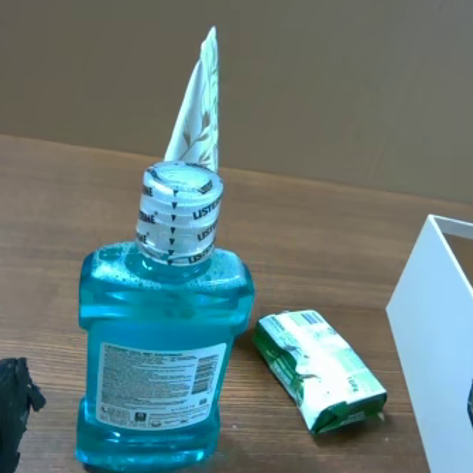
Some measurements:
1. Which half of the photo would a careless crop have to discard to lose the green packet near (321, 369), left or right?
Right.
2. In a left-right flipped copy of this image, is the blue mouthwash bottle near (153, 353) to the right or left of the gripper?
Right.
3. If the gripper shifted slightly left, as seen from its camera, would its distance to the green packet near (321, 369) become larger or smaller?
Larger.
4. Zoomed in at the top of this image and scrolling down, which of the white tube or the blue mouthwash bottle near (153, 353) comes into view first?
The white tube.
